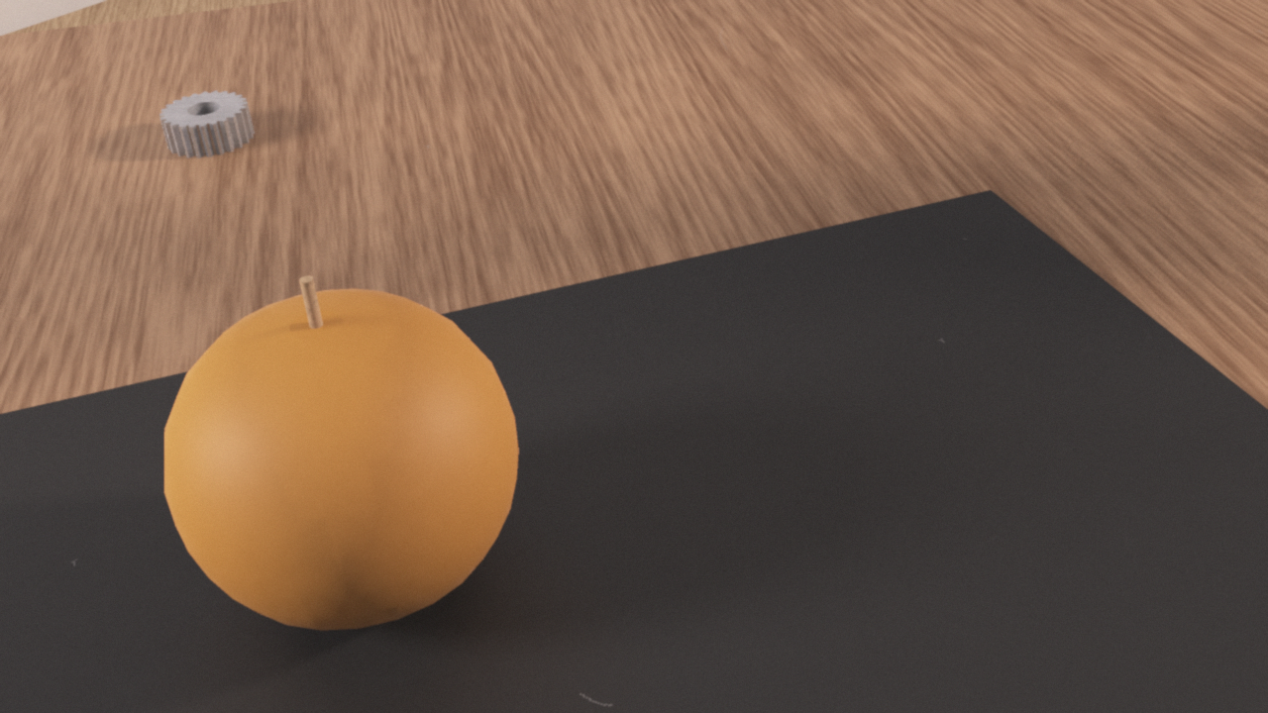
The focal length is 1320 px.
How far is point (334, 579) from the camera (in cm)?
24.1
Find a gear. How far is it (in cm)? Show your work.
Location: (207, 124)
Edge pixels: (164, 134), (249, 114)
Span in pixels = √((249 - 164)² + (134 - 114)²) = 87 px
Physical span ≈ 2.9 cm
Depth = focal length × physical span / span in pixels = 1320 × 2.9 / 87 = 44.0 cm
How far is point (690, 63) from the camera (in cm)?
50.8
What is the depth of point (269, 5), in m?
0.58
